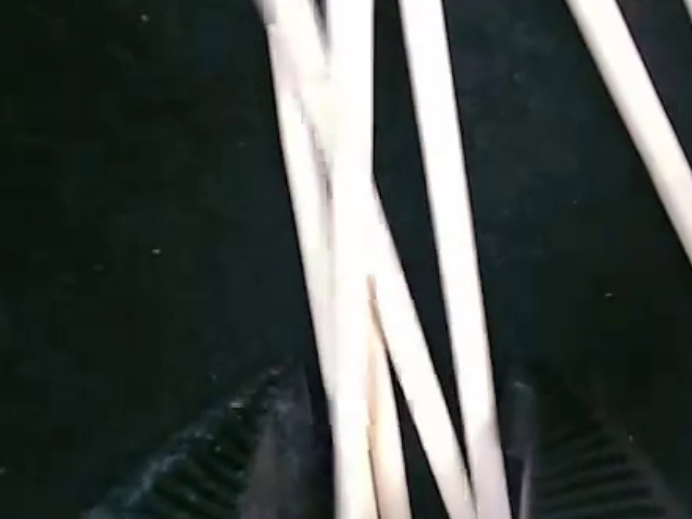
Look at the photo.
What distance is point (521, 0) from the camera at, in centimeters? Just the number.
11.2
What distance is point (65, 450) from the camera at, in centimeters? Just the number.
12.5
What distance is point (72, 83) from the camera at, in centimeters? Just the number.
11.1
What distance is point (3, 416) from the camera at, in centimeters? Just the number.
12.3
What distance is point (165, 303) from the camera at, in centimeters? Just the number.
12.0
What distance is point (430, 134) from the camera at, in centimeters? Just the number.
11.6
